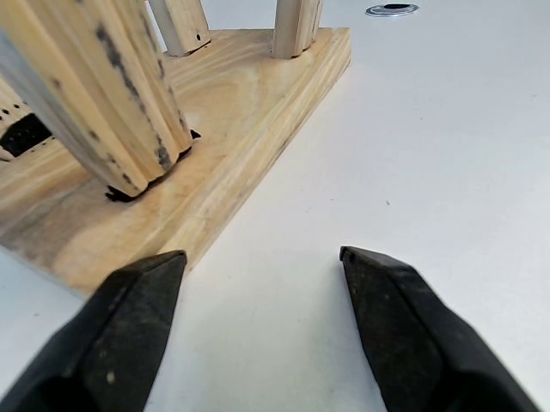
What's the z-distance of the spot at pixel (x=351, y=278) from the camera, in centimetres?
about 9.3 cm
How much further from the lens than the spot at pixel (x=396, y=293) is the spot at pixel (x=254, y=104), in centimetres?
about 8.5 cm
Where along the depth axis is the spot at pixel (x=333, y=84), counting from the camera, in centimetres?
about 19.1 cm
